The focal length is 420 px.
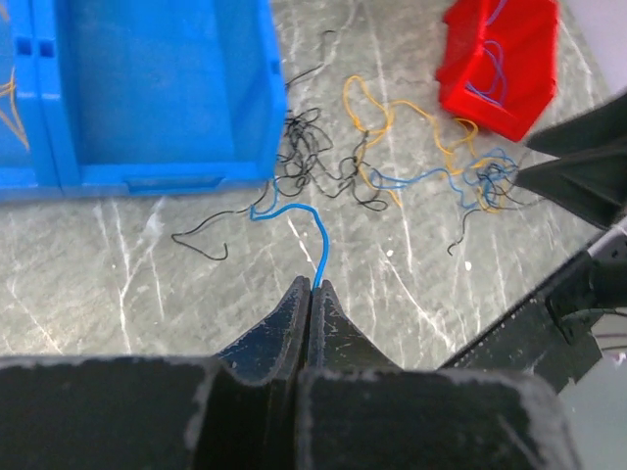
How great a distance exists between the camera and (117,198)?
1.190 feet

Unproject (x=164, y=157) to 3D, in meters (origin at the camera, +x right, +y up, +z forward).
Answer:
(-0.131, 0.069, 0.379)

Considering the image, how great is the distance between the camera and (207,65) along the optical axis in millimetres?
408

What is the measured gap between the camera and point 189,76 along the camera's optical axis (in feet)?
1.313

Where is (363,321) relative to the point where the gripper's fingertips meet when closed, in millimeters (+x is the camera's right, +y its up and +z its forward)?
(50, -69, 276)

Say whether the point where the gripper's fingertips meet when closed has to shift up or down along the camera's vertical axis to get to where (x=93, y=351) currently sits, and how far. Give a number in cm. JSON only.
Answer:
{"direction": "down", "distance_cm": 7.3}

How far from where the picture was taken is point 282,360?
7.9cm

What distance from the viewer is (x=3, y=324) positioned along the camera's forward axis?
0.319m

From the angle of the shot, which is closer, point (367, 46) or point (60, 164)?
point (60, 164)

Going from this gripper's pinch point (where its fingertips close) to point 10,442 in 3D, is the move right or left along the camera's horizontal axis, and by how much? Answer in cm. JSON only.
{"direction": "left", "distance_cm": 2.3}

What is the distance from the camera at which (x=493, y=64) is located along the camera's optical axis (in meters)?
0.559

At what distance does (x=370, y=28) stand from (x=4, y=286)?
1.461 ft

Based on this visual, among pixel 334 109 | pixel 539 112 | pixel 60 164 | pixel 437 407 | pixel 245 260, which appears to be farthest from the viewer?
pixel 539 112

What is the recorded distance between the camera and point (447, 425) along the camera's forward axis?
3.1 cm

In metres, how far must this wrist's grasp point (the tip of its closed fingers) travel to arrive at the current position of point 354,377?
0.116

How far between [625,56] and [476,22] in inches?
14.62

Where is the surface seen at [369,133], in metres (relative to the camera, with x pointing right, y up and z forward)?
(0.063, 0.112, 0.468)

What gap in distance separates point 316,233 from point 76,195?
0.209 m

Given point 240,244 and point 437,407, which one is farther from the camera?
point 240,244

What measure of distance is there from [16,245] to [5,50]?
157 millimetres

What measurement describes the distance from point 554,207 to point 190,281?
1.569 feet

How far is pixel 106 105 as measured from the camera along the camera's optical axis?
14.48 inches

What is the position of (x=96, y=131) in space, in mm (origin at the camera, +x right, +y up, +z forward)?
(-181, 86, 361)

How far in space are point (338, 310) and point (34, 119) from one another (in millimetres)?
240

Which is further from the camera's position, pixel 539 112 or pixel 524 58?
pixel 524 58

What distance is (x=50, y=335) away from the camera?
1.077 ft

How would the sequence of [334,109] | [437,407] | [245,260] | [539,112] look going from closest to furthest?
[437,407]
[245,260]
[334,109]
[539,112]
